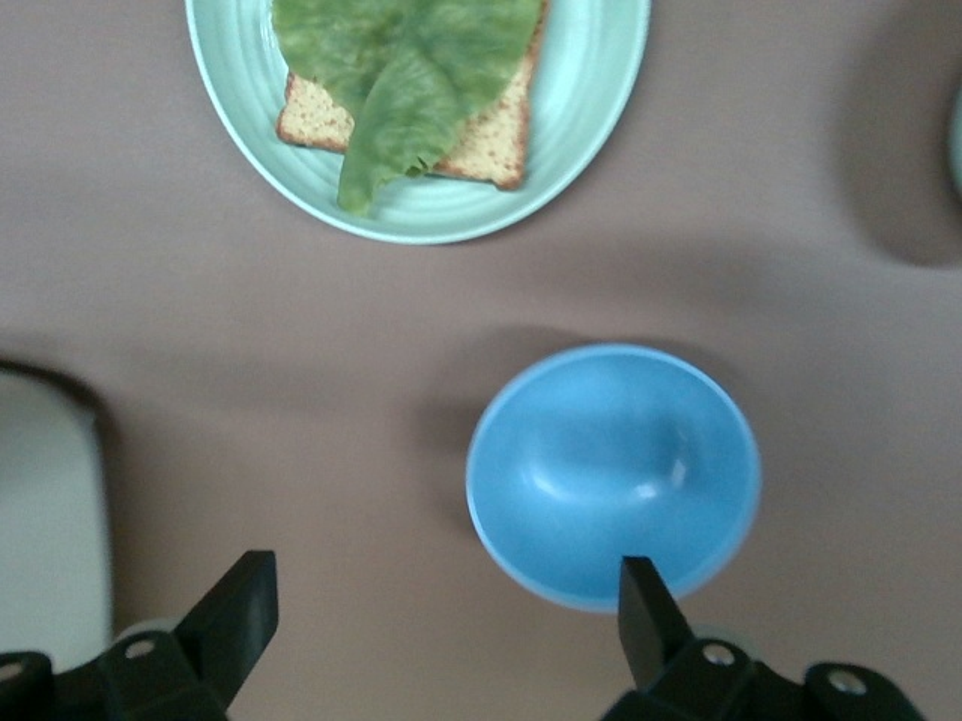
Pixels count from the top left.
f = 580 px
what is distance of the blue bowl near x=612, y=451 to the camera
12.6 inches, roughly.

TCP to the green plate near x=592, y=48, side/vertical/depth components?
I'd say 2.3 inches right, 7.8 inches up and 4.7 inches forward.

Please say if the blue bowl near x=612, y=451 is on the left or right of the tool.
Right for the blue bowl near x=612, y=451.

